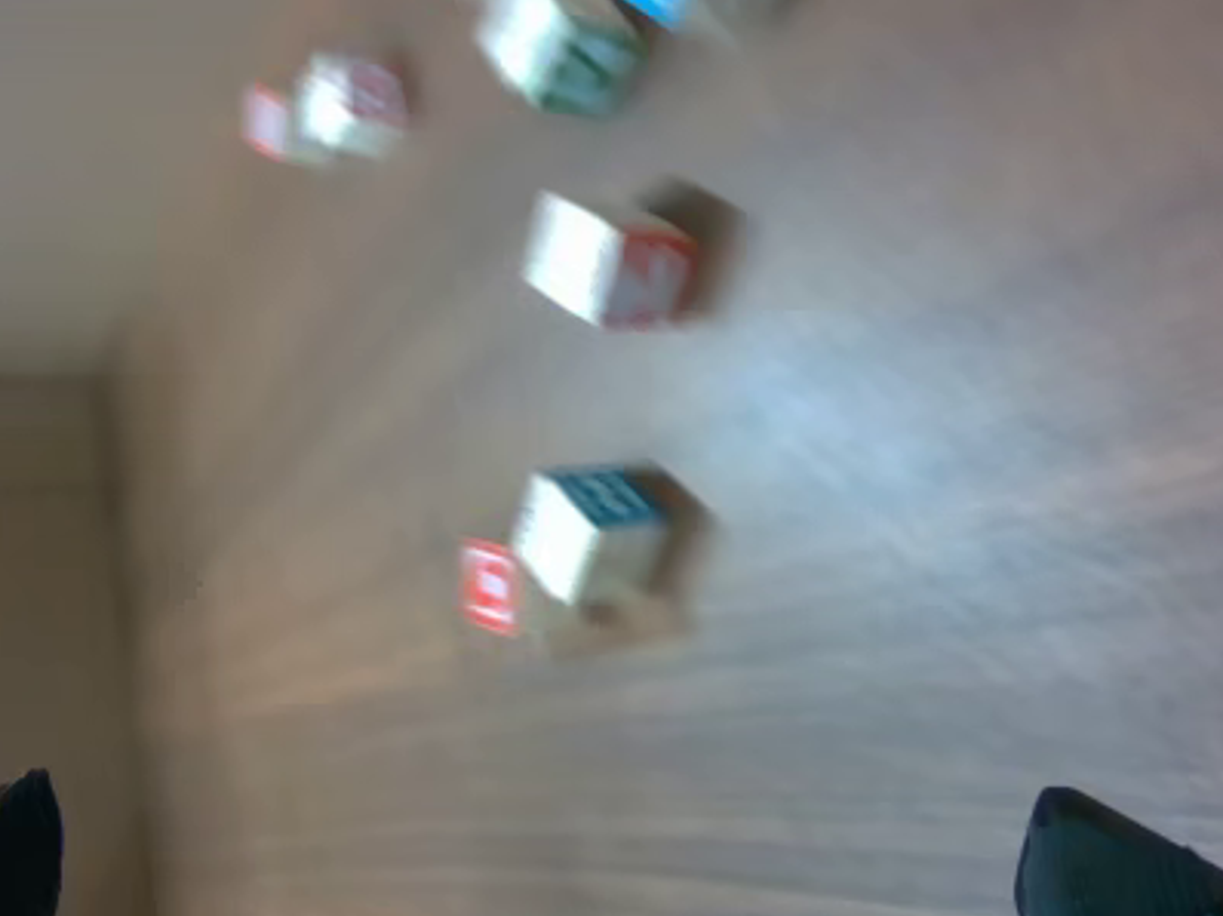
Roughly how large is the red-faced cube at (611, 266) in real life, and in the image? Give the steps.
Physical size ~ 4.9 cm
Opposite edges: (531, 250), (691, 282)
Apparent size = sqrt((691 - 531)**2 + (282 - 250)**2) = 163 px
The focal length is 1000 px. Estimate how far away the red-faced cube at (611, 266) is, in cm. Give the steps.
Depth = focal length * physical size / apparent size = 1000 * 4.9 / 163 = 30.1 cm
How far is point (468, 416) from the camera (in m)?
0.410
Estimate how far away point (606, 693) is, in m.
0.342
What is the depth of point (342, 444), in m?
0.516
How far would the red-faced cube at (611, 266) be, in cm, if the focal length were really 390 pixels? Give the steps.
Depth = focal length * physical size / apparent size = 390 * 4.9 / 163 = 11.7 cm
